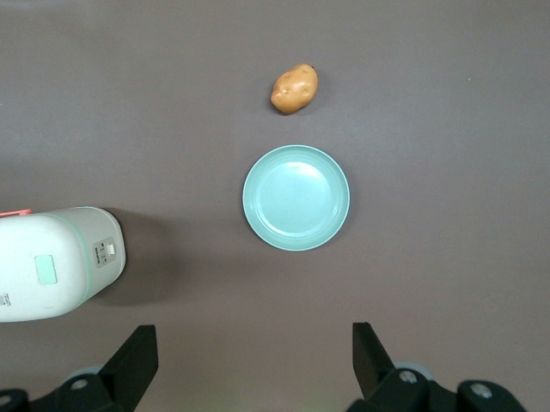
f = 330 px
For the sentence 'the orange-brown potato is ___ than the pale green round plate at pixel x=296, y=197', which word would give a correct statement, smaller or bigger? smaller
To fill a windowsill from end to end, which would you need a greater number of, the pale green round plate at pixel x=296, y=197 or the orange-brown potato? the orange-brown potato
